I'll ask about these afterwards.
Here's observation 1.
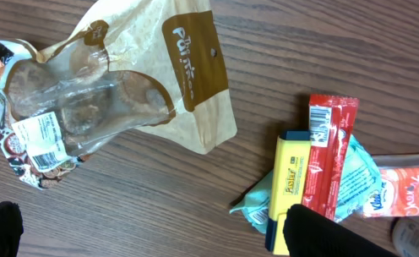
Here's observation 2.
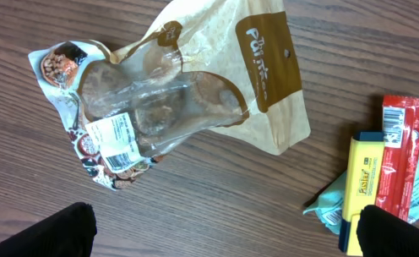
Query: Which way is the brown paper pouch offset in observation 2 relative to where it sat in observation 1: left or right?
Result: Right
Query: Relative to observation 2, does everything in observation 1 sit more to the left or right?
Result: Left
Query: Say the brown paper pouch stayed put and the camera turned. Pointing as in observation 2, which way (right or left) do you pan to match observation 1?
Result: Right
